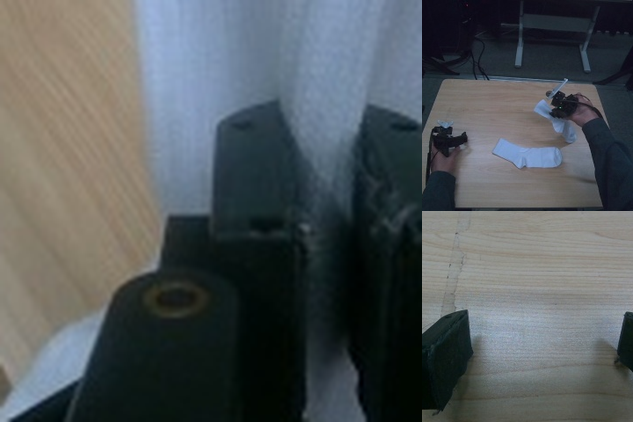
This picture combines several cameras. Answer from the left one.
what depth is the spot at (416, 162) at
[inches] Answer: Its depth is about 3.6 in.
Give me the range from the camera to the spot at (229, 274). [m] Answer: Maybe 0.079 m.
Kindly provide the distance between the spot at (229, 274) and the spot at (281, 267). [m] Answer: ~0.005 m
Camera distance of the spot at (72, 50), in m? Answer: 0.236 m.
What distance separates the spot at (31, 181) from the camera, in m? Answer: Around 0.234 m.
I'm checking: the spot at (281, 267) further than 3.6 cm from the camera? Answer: yes
